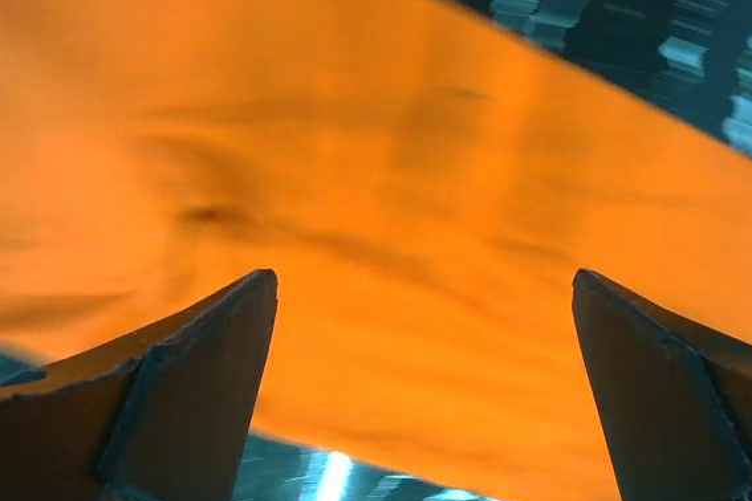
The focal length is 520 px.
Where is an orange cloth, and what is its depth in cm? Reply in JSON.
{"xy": [235, 98], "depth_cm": 20.2}
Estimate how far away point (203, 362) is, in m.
0.102
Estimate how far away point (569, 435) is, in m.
0.254
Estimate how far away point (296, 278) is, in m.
0.224
